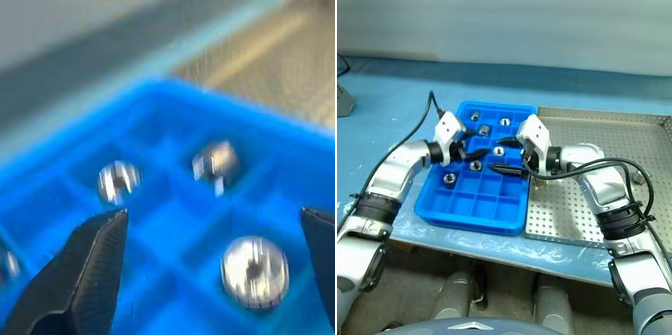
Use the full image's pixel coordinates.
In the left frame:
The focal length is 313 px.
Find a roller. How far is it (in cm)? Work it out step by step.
Location: (253, 272)
Edge pixels: (220, 273), (288, 273)
Apparent size = 288 - 220 = 68 px
Actual size ≈ 3.4 cm
Depth = focal length × actual size / apparent size = 313 × 3.4 / 68 = 15.7 cm
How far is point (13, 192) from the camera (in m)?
0.20
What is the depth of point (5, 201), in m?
0.20
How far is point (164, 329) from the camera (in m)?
0.16
